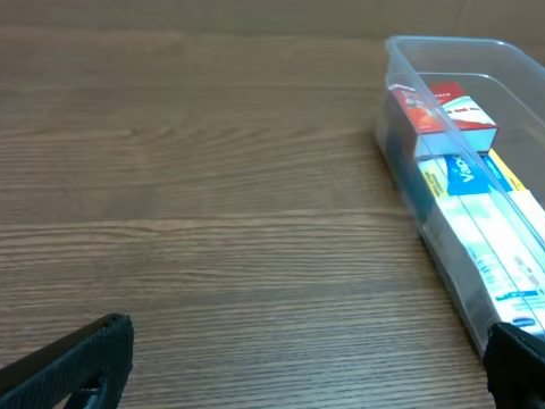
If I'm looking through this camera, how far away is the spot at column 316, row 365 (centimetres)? Maybe 21.9 cm.
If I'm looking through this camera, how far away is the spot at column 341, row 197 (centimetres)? Maybe 32.2 cm.
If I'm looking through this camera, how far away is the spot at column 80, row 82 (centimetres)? Maybe 44.1 cm.
